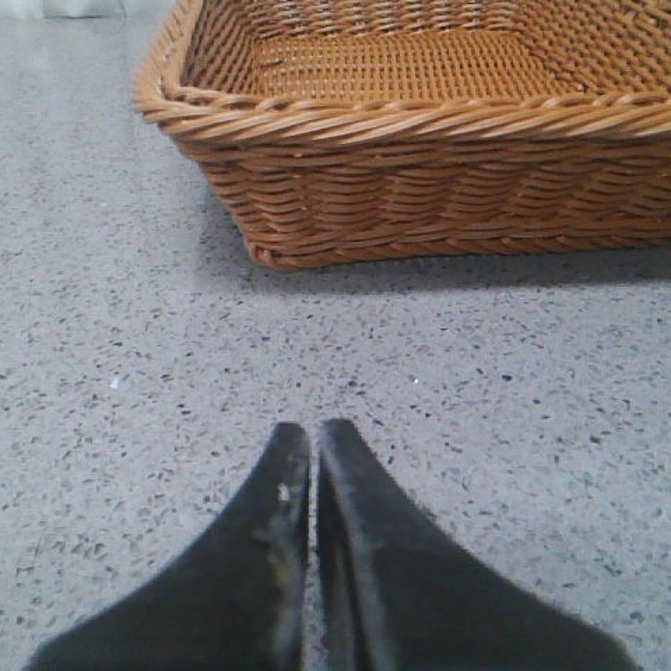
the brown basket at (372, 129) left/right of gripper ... right
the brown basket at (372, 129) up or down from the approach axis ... up
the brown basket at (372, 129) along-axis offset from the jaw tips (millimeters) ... 93
